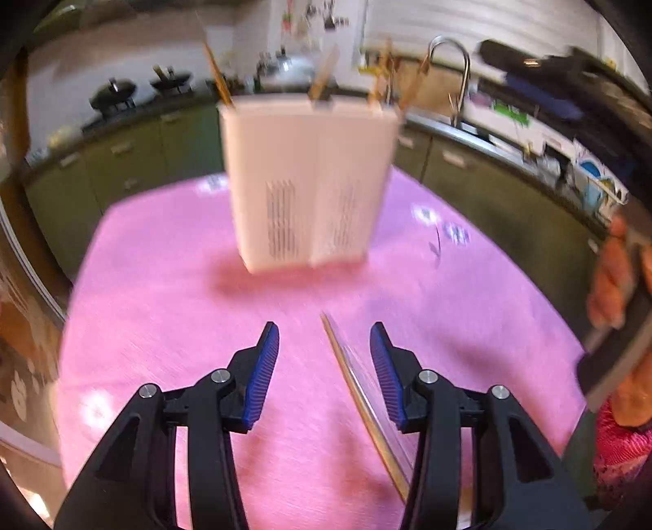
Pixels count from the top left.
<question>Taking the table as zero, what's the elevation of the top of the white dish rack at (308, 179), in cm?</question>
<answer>It reaches 15.6 cm.</answer>
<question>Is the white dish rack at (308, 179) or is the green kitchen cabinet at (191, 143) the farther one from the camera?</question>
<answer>Probably the green kitchen cabinet.</answer>
